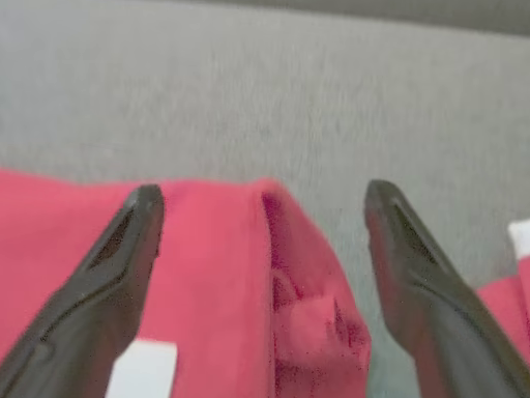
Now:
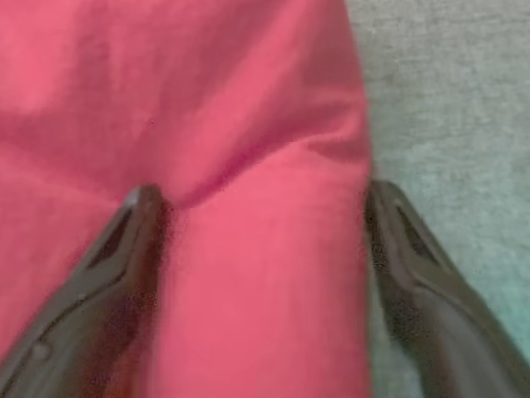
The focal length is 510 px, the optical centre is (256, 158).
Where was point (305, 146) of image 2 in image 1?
hidden
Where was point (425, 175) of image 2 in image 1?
hidden
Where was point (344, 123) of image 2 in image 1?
hidden
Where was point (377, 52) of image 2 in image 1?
hidden
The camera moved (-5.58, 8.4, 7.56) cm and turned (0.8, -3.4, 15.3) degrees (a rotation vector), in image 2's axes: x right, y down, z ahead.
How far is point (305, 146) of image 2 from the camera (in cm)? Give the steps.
Match in image 1: hidden, so can't triangulate
Estimated depth: about 9.8 cm
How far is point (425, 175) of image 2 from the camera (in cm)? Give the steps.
Match in image 1: hidden, so can't triangulate
Estimated depth: about 9.8 cm
